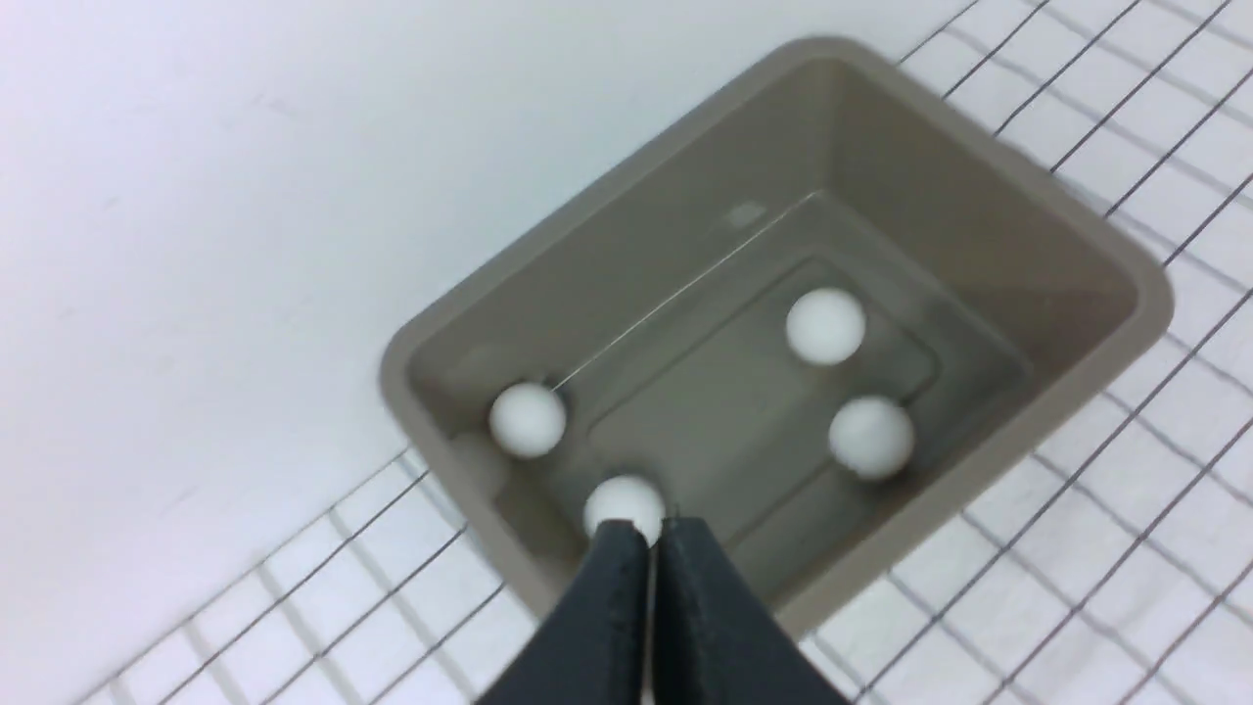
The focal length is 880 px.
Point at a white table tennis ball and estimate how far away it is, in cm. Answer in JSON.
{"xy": [828, 314], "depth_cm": 45.4}
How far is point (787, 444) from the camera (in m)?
0.466
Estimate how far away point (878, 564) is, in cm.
35.1
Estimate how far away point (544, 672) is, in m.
0.079
